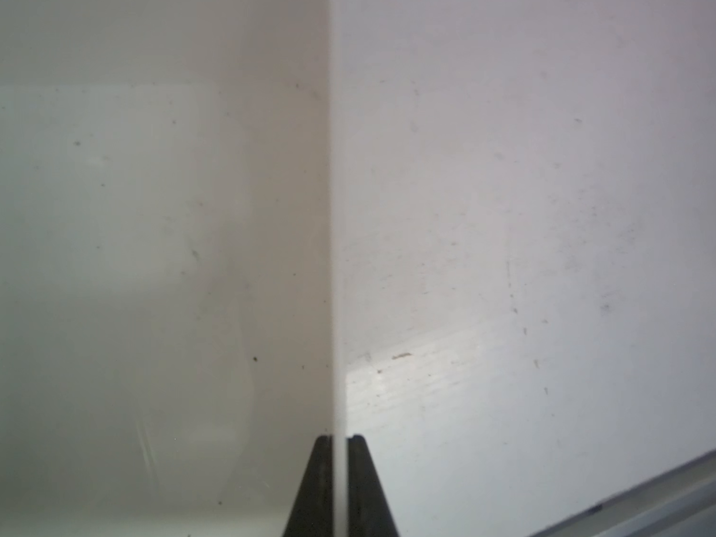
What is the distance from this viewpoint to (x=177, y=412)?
5.44 inches

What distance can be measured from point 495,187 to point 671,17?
14.0cm

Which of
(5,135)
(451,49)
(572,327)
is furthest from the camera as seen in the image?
(572,327)

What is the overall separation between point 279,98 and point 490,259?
12.8 cm

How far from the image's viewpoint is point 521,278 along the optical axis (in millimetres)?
177

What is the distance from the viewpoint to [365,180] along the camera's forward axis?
0.157 meters

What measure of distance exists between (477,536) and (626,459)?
100mm

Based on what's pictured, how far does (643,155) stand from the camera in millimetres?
189

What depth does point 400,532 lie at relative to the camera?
0.170 m

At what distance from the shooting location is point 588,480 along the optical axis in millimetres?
193

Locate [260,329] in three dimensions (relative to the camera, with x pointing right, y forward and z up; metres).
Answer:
(-0.045, 0.145, -0.026)

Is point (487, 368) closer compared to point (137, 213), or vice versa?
point (137, 213)

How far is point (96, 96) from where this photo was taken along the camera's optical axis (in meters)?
0.125

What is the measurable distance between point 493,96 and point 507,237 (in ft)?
0.225

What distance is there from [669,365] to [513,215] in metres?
0.134

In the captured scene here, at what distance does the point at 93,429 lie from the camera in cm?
13.0

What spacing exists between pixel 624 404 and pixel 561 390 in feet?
0.143

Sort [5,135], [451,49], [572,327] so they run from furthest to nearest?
[572,327]
[451,49]
[5,135]

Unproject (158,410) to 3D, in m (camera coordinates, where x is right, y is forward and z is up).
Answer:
(-0.087, 0.136, -0.058)

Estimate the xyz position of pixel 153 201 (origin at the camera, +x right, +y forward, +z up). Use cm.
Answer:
(-8.7, 13.2, 2.7)

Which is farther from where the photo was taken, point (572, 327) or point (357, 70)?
point (572, 327)

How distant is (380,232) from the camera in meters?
0.160

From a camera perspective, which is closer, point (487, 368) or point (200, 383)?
point (200, 383)
